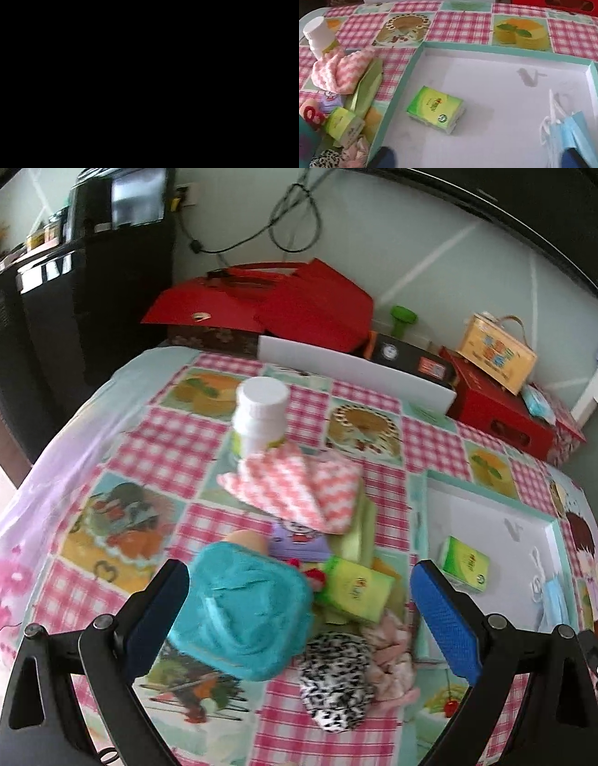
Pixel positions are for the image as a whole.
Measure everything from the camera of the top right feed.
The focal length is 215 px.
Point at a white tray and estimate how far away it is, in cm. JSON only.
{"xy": [507, 138], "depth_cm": 26.7}
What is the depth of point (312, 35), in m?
0.293
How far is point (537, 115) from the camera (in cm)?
28.7
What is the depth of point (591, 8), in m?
0.524
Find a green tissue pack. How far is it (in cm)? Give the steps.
Pixel: (435, 108)
Edges: (413, 98), (459, 118)
Span in the image = √((459 − 413)² + (118 − 98)²) = 50 px
True span ≈ 6.7 cm
Depth = focal length × true span / span in the image = 215 × 6.7 / 50 = 28.8 cm
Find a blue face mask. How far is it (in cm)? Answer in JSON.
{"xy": [573, 141], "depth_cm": 23.6}
